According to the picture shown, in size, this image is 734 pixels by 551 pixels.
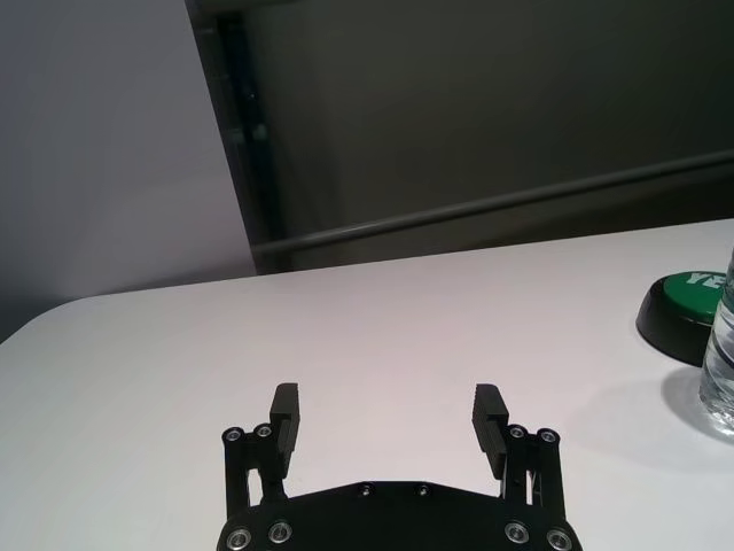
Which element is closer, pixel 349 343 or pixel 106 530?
pixel 106 530

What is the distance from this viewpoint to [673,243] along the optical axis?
0.437 metres

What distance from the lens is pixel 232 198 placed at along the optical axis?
49.1cm

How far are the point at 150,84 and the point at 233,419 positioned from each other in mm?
326

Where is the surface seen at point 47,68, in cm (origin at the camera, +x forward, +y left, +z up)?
(40.0, 28.4, 18.6)

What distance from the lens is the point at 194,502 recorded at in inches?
9.64

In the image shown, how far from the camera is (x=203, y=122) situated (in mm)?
451

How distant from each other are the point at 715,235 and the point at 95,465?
562 mm

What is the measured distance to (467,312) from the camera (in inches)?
14.84

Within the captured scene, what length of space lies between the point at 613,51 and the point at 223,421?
2.275 ft

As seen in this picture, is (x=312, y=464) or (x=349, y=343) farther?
(x=349, y=343)

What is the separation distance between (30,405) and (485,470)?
342 millimetres

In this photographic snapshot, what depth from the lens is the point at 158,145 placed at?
451 mm

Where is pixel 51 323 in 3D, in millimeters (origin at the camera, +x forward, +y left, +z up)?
(468, 329, -51)

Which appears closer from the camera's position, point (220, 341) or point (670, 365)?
point (670, 365)

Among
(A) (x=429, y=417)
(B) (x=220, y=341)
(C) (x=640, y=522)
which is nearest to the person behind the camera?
(C) (x=640, y=522)

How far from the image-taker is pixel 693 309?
280 millimetres

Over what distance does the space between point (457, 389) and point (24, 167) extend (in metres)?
0.454

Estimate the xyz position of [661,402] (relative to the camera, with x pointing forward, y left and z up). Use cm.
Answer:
(26.2, -17.5, -7.5)

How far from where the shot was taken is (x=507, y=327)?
0.351 metres

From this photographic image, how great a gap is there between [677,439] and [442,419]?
4.93 inches

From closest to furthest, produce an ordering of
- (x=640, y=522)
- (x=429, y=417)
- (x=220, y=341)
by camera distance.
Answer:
(x=640, y=522) → (x=429, y=417) → (x=220, y=341)

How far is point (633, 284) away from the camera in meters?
0.383
